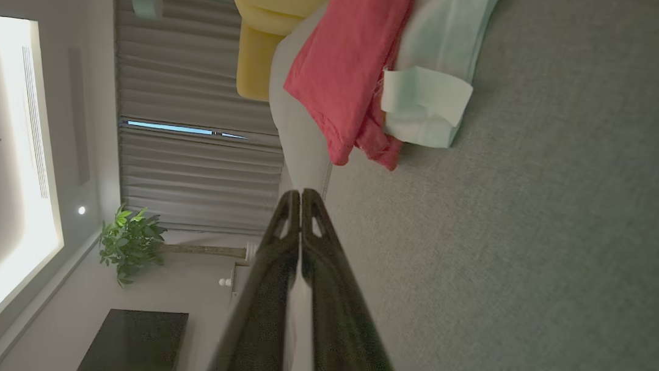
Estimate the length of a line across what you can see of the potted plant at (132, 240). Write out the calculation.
Actual size ≈ 73.9 cm
Edges: (129, 283), (134, 214)
Size in pixels = √((134 − 129)² + (283 − 214)²) = 69 px
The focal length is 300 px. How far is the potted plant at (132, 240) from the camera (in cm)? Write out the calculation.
Distance from the camera = focal length × actual size ÷ size in pixels = 300 × 73.9 ÷ 69 = 321.3 cm
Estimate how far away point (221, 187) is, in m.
4.013
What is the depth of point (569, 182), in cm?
11.2
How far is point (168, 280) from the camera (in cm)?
330.6
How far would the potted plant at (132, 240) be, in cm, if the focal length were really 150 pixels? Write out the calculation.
Distance from the camera = focal length × actual size ÷ size in pixels = 150 × 73.9 ÷ 69 = 160.7 cm
